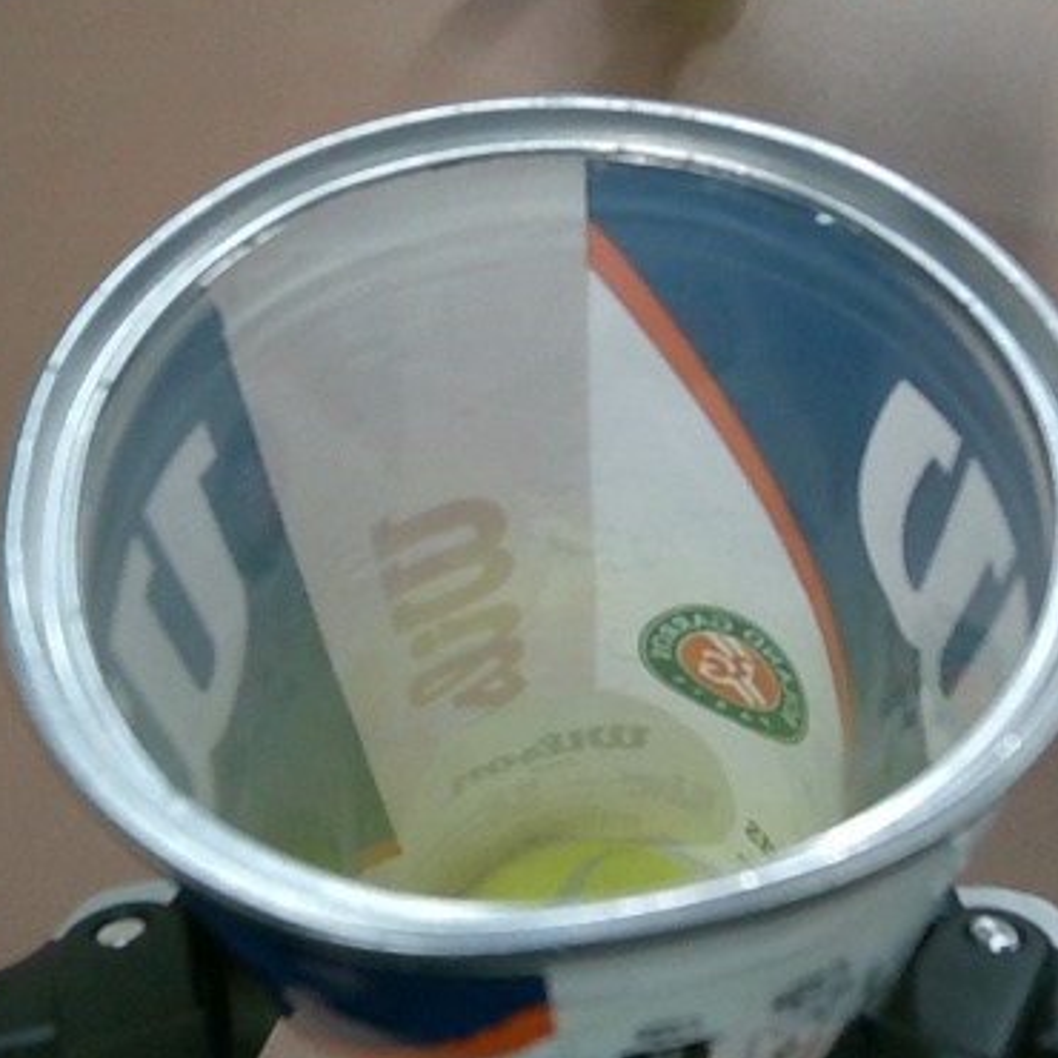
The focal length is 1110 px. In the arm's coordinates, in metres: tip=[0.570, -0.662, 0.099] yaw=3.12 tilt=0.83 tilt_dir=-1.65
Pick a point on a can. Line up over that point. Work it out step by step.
Can: at (993, 478)
Spot straight below the gripper: (587, 1026)
Offset right in the image ~ 0.043 m
Offset up in the image ~ 0.012 m
Image right, in the arm's axes = (cos(yaw), sin(yaw)) = (cos(3.12), sin(3.12)) = (-1.000, 0.022)
Image up, in the arm's axes = (-sin(yaw), cos(yaw)) = (-0.022, -1.000)
Move = offset right * image right + offset up * image up = 0.043 * (-1.000, 0.022) + 0.012 * (-0.022, -1.000) = (-0.043, -0.011) m
New position = tip + move = (0.570, -0.662) + (-0.043, -0.011) = (0.527, -0.673) m
Length of the move = sqrt((-0.043)**2 + (-0.011)**2) = 0.044 m
Lined up already (within 0.02 m)? 0.044 >= 0.02, so no
